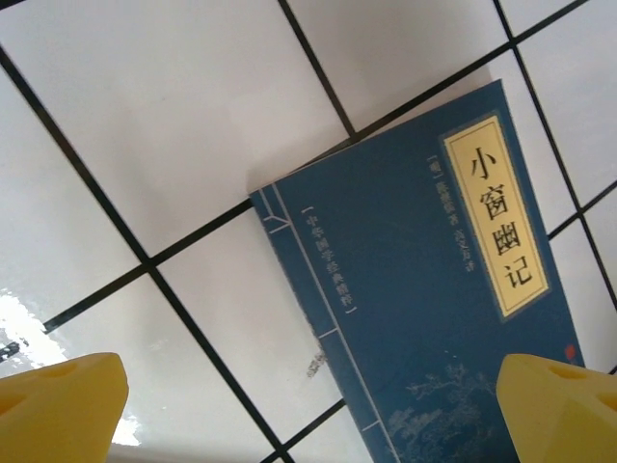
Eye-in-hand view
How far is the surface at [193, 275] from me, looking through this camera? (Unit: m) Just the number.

0.15

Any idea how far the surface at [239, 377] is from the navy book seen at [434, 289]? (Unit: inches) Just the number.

4

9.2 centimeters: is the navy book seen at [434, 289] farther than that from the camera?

Yes.

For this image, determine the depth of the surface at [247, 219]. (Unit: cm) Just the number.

16

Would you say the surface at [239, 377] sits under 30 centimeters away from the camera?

Yes.

